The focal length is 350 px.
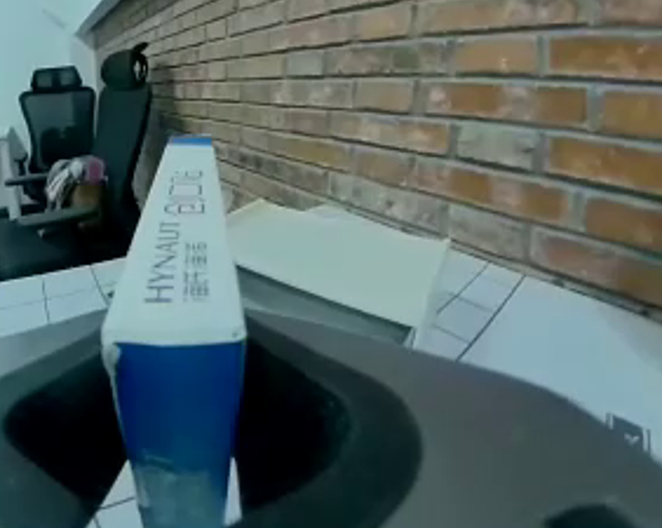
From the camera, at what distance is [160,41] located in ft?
3.396

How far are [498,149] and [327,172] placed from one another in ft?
1.062

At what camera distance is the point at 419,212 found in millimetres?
604

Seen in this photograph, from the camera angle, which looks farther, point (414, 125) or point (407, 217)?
point (407, 217)

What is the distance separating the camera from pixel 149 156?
1.405 metres

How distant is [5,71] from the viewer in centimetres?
147.7

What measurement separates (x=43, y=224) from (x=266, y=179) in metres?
0.653

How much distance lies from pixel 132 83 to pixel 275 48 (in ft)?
2.047

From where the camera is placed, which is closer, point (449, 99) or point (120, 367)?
point (120, 367)

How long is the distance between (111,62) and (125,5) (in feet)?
1.796

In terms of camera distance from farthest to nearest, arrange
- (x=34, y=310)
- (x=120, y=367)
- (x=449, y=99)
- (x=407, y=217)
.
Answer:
(x=407, y=217) > (x=449, y=99) > (x=34, y=310) > (x=120, y=367)

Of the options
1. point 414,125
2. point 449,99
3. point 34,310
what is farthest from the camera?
point 414,125

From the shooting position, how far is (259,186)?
874 millimetres

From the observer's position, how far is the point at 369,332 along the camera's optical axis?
340 mm

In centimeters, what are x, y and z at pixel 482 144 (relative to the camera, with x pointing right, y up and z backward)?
(21.6, 14.9, -49.8)

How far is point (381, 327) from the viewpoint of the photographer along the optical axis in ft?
1.087

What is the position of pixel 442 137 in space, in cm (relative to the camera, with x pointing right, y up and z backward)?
(17.2, 17.3, -53.0)

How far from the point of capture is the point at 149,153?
1.400 meters

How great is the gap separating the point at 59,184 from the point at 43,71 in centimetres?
135.3

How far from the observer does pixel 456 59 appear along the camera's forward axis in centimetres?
46.8

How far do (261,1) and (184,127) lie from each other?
1.898 feet

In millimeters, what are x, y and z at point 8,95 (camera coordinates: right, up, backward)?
(-2190, 1064, -1559)
